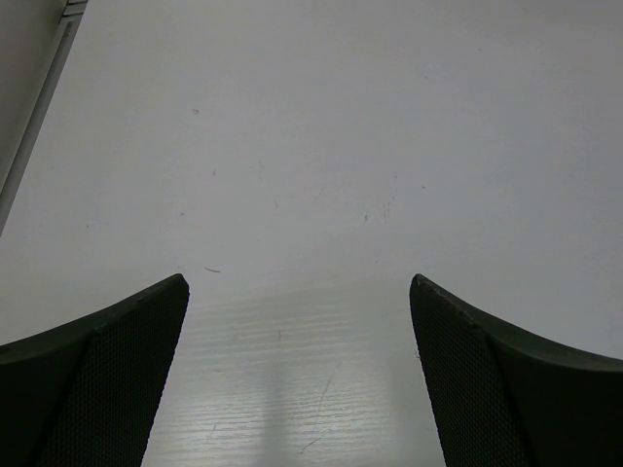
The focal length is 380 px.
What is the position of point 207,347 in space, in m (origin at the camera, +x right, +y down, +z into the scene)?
(-0.065, 0.069, 0.238)

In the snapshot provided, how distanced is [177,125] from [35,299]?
0.596 feet

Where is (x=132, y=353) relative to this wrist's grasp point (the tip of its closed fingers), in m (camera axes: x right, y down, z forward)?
(-0.042, 0.015, -0.047)

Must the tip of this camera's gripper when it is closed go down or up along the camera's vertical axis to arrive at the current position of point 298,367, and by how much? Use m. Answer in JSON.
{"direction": "down", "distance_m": 0.061}

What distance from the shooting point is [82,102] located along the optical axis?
1.254ft

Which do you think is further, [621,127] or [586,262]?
[621,127]

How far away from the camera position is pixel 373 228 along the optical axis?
269mm

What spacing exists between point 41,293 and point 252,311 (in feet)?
0.519

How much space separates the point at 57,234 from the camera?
11.70 inches

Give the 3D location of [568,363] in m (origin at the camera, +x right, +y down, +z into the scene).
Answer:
(0.044, 0.022, 0.064)

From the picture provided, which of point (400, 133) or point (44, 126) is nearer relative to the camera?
point (400, 133)

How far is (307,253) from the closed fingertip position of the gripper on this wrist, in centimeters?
11.5

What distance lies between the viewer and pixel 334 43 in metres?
0.382

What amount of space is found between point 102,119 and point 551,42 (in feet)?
1.401

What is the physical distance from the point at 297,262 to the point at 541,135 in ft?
0.702

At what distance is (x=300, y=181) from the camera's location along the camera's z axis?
0.297 m

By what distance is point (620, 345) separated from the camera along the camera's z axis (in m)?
0.213

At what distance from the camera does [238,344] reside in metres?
0.237

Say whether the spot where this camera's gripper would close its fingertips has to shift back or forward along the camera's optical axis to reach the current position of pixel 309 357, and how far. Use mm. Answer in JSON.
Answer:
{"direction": "forward", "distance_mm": 79}

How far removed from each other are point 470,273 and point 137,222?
0.802ft

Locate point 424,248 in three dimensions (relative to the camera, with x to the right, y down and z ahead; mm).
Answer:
(76, 8, 256)

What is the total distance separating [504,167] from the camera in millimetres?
283

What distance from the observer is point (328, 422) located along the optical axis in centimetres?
20.9

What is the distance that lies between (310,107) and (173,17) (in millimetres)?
240

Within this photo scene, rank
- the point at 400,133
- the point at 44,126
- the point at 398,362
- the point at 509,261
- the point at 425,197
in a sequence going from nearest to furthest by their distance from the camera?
1. the point at 398,362
2. the point at 509,261
3. the point at 425,197
4. the point at 400,133
5. the point at 44,126

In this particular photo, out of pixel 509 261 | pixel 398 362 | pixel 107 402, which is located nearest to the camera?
pixel 107 402

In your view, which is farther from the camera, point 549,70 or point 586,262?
point 549,70
